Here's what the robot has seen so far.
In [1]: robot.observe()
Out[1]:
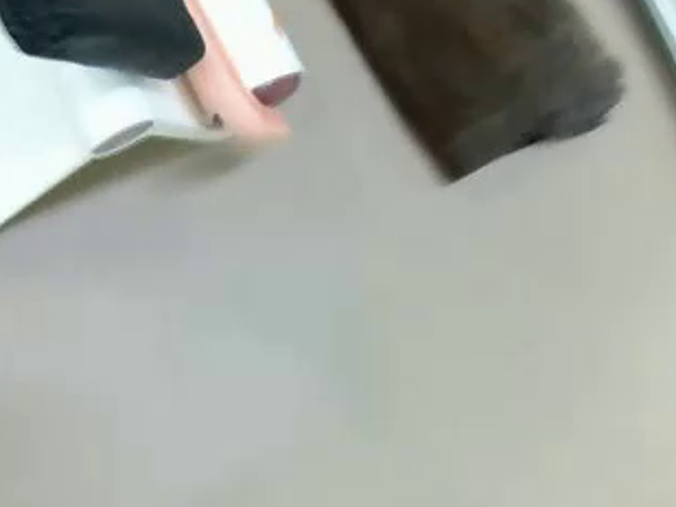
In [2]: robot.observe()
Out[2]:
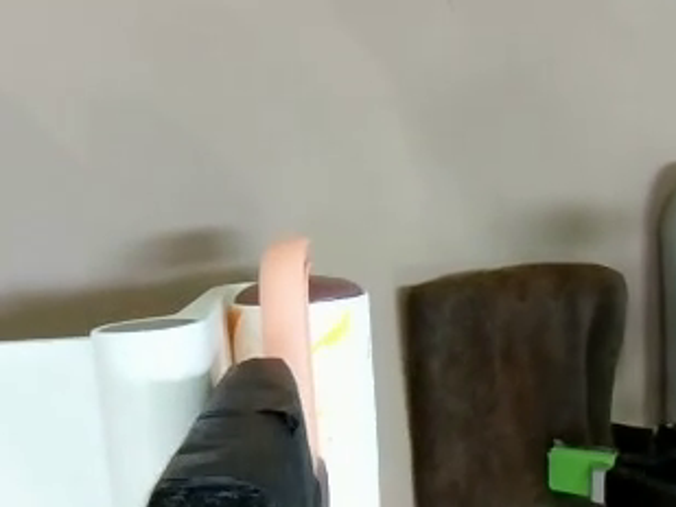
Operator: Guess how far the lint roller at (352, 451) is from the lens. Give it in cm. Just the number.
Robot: 23.5
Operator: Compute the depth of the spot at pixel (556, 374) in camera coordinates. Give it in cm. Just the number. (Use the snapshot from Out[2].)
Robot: 37.8
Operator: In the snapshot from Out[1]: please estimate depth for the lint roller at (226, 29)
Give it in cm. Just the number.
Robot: 30.2
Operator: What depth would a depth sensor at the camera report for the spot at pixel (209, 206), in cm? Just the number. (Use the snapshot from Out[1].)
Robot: 34.4
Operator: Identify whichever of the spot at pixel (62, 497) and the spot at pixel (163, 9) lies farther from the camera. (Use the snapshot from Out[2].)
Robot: spot at pixel (163, 9)
